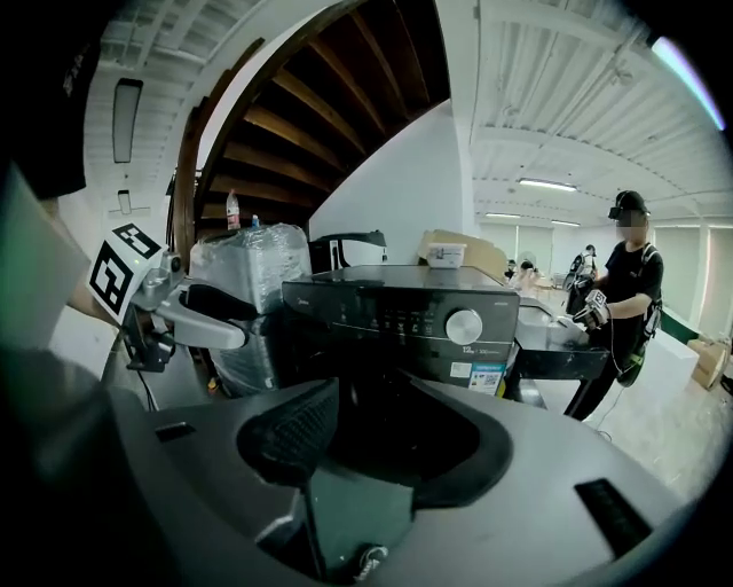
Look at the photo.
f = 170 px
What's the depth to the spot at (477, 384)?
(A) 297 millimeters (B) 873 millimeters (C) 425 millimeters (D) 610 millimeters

A

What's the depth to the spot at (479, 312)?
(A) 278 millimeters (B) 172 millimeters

A

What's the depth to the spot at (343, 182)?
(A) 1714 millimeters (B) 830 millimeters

A

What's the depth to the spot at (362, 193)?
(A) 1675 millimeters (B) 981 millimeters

A

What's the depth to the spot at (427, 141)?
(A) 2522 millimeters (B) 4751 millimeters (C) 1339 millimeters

C

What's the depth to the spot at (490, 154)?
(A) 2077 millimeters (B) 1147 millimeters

A

